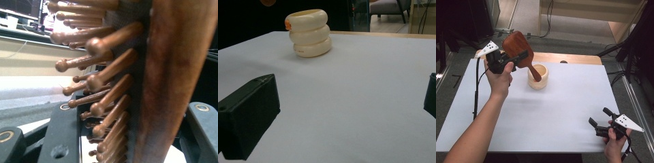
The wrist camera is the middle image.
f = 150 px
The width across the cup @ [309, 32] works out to 9.9cm.
